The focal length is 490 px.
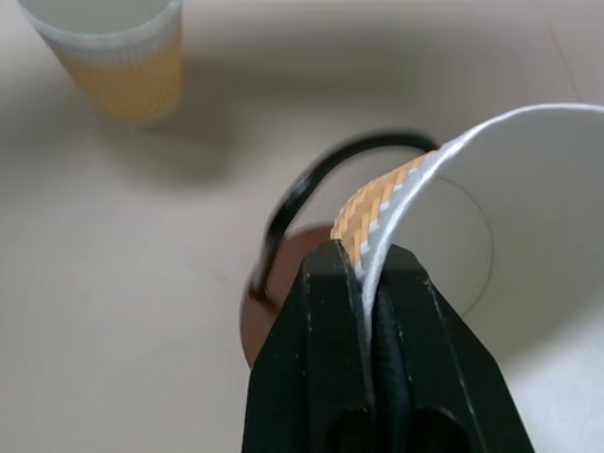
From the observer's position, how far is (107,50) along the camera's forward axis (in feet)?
0.721

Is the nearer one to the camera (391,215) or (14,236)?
(391,215)

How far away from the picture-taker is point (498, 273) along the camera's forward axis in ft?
0.486

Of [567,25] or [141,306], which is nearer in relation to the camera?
[141,306]

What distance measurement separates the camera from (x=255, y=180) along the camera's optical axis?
286 millimetres

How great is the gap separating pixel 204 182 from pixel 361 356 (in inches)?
9.09

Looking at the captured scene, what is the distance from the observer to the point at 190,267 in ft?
0.871

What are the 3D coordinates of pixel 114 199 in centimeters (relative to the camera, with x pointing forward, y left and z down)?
(27.2, 10.4, -1.6)

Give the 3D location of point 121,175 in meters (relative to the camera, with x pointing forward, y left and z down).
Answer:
(0.277, 0.102, -0.029)

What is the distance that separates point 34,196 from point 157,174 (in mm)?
67

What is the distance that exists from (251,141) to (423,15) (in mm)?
163

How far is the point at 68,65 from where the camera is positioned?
234 millimetres

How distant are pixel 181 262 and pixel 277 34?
16.3 centimetres

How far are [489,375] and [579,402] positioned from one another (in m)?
0.072

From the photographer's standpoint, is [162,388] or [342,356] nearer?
[342,356]

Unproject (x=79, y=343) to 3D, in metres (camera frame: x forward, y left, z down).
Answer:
(0.247, 0.111, 0.058)

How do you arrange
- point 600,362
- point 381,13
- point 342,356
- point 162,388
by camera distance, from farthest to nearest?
point 381,13, point 162,388, point 600,362, point 342,356

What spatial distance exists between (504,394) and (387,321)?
0.68 inches

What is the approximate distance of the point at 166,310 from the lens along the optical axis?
257mm

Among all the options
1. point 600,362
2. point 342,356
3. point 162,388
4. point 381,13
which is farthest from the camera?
point 381,13

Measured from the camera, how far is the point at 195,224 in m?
0.273

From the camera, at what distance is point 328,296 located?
7.0cm

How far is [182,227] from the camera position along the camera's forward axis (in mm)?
272
